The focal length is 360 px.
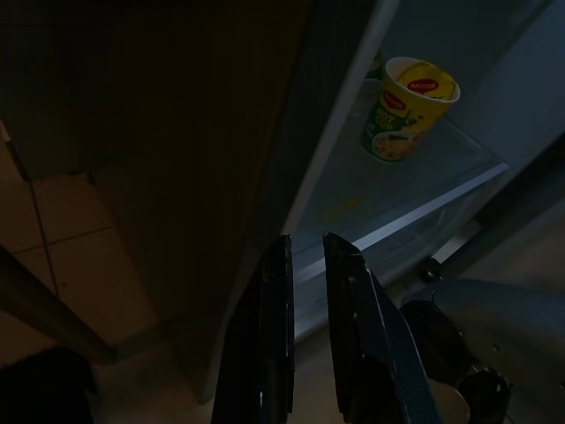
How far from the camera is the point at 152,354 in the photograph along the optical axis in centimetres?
77.8

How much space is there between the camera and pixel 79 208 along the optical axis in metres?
0.879

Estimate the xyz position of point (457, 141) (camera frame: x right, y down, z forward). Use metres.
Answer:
(0.261, -0.105, 0.547)

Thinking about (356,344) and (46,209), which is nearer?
(356,344)

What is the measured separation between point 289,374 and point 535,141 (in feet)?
1.783

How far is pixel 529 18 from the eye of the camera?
438 mm

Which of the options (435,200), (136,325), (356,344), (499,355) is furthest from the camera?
(136,325)

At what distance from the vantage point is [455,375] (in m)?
0.367

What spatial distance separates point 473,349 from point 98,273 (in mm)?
774

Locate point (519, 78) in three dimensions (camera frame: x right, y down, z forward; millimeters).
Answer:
(304, -172, 467)

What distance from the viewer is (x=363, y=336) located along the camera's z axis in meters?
0.069

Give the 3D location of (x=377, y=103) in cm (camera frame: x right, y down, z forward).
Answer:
(10.7, -12.5, 42.0)

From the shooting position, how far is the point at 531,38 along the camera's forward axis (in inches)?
17.44

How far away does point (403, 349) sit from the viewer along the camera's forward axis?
0.069 m

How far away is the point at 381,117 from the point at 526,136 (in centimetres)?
22.8

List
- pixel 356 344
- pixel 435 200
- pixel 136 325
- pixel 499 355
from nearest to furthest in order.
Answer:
pixel 356 344
pixel 499 355
pixel 435 200
pixel 136 325

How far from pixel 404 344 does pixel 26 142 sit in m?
0.984

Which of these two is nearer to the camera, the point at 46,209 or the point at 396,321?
the point at 396,321

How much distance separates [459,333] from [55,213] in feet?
2.914

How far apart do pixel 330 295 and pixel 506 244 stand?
603 millimetres

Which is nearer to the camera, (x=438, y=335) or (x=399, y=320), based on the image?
(x=399, y=320)

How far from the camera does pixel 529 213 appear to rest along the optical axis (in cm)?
52.8

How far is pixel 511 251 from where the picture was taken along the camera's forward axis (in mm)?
575
